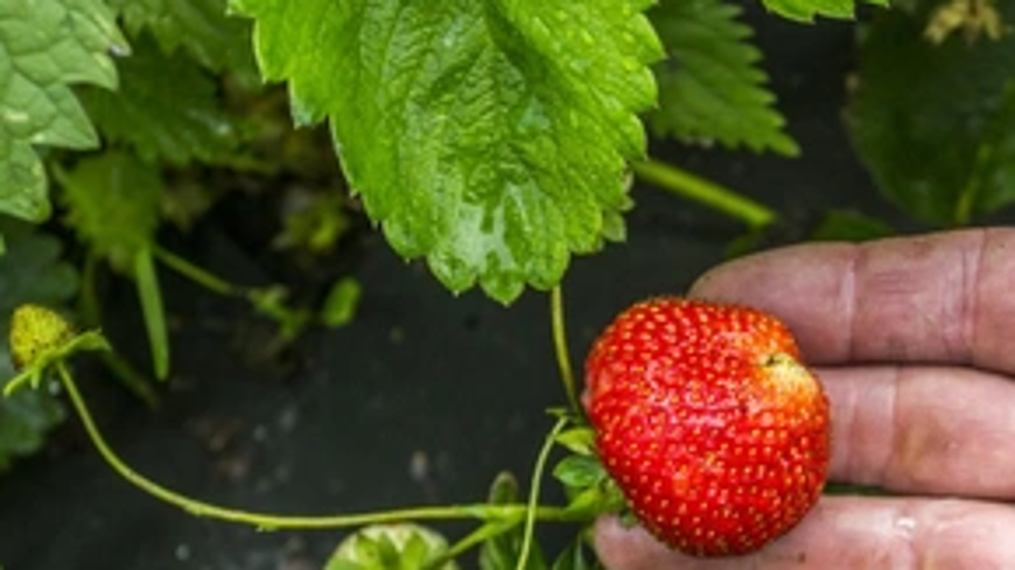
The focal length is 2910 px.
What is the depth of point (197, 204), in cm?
52.6
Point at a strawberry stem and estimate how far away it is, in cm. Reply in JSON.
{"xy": [285, 522], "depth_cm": 45.0}
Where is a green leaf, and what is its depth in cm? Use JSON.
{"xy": [446, 15], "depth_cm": 41.3}
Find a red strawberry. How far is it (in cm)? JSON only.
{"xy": [708, 424], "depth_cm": 43.0}
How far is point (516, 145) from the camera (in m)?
0.416
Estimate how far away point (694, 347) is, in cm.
43.7
